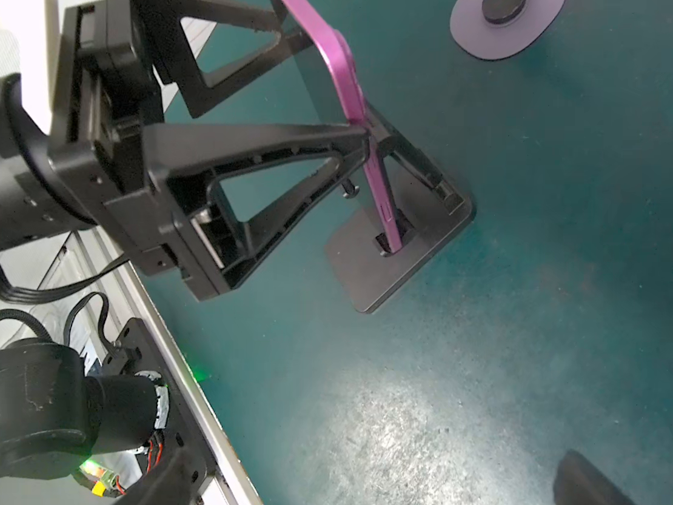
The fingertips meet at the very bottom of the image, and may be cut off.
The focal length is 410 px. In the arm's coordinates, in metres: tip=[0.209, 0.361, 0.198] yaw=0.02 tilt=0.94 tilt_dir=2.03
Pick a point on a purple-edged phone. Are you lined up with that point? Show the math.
Purple-edged phone: pixel (328, 56)
Going straight down, the gripper lands at: (524, 431)
Gap right in the image ≈ -0.016 m
Gap up in the image ≈ 0.121 m
Image right, in the arm's axes = (cos(yaw), sin(yaw)) = (cos(0.02), sin(0.02)) = (1.000, 0.020)
Image up, in the arm's axes = (-sin(yaw), cos(yaw)) = (-0.020, 1.000)
Move = gap right * image right + gap up * image up = -0.016 * (1.000, 0.020) + 0.121 * (-0.020, 1.000) = (-0.018, 0.121) m
Goal = tip + move = (0.209, 0.361) + (-0.018, 0.121) = (0.191, 0.482) m
Length of the move = sqrt((-0.018)^2 + 0.121^2) = 0.122 m
Lined up (within 0.02 m)? 0.122 >= 0.02, so no
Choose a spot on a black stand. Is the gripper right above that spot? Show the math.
Black stand: pixel (433, 205)
Going straight down, the gripper lands at: (524, 431)
Gap right in the image ≈ -0.043 m
Gap up in the image ≈ 0.143 m
Image right, in the arm's axes = (cos(yaw), sin(yaw)) = (cos(0.02), sin(0.02)) = (1.000, 0.020)
Image up, in the arm's axes = (-sin(yaw), cos(yaw)) = (-0.020, 1.000)
Move = gap right * image right + gap up * image up = -0.043 * (1.000, 0.020) + 0.143 * (-0.020, 1.000) = (-0.046, 0.142) m
Goal = tip + move = (0.209, 0.361) + (-0.046, 0.142) = (0.163, 0.503) m
Length of the move = sqrt((-0.046)^2 + 0.142^2) = 0.149 m
Lined up (within 0.02 m)? 0.149 >= 0.02, so no
